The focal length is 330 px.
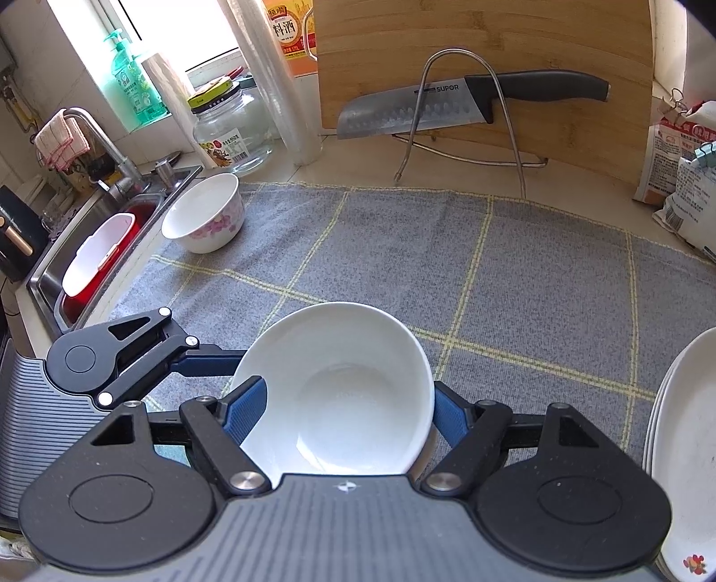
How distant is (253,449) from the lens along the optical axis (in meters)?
0.146

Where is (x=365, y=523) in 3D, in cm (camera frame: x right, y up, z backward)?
(0.3, -3.4, -4.5)

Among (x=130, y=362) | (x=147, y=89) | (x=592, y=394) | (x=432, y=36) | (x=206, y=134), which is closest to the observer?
(x=130, y=362)

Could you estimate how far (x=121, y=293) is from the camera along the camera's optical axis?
414 millimetres

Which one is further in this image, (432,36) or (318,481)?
(432,36)

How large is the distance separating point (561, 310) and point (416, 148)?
0.887 feet

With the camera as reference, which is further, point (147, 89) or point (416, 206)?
point (147, 89)

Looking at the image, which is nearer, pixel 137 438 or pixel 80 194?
pixel 137 438

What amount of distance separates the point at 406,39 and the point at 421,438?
0.340 meters

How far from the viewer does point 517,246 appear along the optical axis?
261 millimetres

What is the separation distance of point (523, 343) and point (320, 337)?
0.489 ft

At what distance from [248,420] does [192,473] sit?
5.7 cm

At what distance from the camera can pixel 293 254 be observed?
0.334 meters

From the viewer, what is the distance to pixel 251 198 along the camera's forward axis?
41.9cm

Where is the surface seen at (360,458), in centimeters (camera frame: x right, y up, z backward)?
(0.7, -6.8, -13.9)

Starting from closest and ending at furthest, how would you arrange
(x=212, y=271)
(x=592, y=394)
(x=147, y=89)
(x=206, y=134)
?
(x=592, y=394) → (x=212, y=271) → (x=206, y=134) → (x=147, y=89)

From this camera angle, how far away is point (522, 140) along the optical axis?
0.806 ft

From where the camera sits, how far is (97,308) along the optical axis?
0.418 meters

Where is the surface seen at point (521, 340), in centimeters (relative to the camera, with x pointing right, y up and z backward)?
(12.7, -2.4, -21.7)

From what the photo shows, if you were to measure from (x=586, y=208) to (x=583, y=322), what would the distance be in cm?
13.7

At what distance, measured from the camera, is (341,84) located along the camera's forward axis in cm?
31.6

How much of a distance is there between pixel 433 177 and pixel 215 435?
0.343m

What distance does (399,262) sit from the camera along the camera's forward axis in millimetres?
286
